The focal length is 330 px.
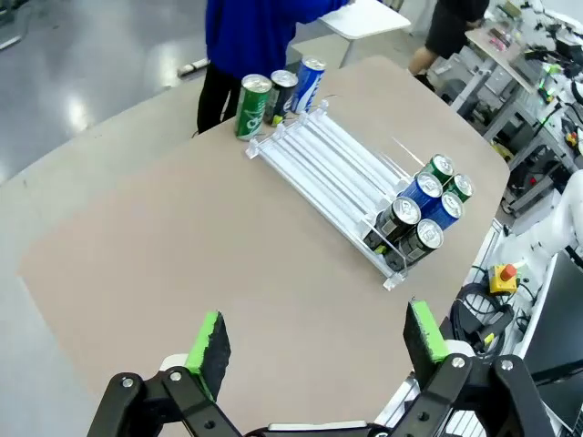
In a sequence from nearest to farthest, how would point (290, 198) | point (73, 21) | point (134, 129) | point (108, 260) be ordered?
point (108, 260) → point (290, 198) → point (134, 129) → point (73, 21)

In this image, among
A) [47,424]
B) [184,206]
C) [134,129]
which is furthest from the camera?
[134,129]

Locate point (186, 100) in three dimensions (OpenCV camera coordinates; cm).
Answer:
(-63.6, -74.2, 184.8)

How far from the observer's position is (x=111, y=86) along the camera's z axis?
1746 mm

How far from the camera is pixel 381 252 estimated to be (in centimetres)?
58.6

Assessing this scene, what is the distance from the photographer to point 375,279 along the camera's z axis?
577 mm

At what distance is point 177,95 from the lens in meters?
1.849

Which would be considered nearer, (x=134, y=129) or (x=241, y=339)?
(x=241, y=339)

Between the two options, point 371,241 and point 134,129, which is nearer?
point 371,241

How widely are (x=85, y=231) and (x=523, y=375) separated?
1.878 feet

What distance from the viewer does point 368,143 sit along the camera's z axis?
745mm

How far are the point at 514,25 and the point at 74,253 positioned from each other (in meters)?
3.847

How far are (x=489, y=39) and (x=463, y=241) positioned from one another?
1759 millimetres

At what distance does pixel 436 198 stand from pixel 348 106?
38.1cm

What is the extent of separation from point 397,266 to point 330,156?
0.882ft

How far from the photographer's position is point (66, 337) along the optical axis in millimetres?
390

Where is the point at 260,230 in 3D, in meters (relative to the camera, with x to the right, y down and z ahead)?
(-0.051, 0.014, 0.563)

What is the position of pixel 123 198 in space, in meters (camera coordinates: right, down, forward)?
(-0.288, -0.041, 0.518)

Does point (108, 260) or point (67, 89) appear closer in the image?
point (108, 260)

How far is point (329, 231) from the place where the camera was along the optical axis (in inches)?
23.55

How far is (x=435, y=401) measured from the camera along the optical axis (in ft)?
0.247

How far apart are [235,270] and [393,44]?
312.6 centimetres

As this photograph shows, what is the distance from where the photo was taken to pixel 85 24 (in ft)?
6.626
